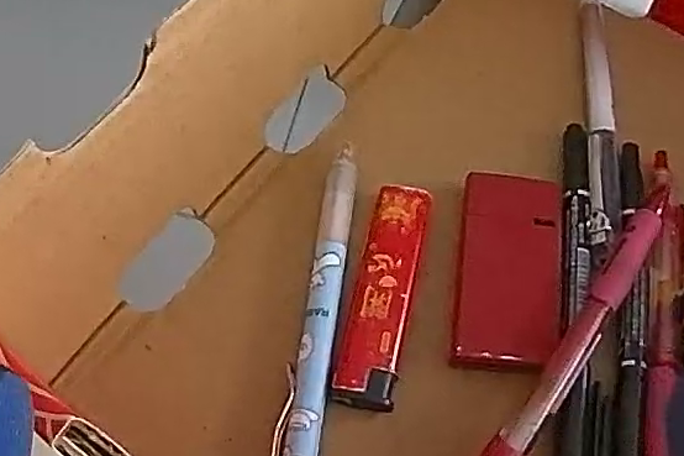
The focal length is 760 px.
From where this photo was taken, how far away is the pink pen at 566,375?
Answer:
Looks like 211 millimetres.
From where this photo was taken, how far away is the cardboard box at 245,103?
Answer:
Looks like 247 millimetres.
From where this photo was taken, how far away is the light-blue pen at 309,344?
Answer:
Looks like 224 millimetres.
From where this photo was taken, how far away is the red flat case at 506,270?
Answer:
Looks like 238 millimetres.
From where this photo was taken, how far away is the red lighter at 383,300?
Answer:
Looks like 232 millimetres.
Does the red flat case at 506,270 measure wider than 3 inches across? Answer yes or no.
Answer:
no
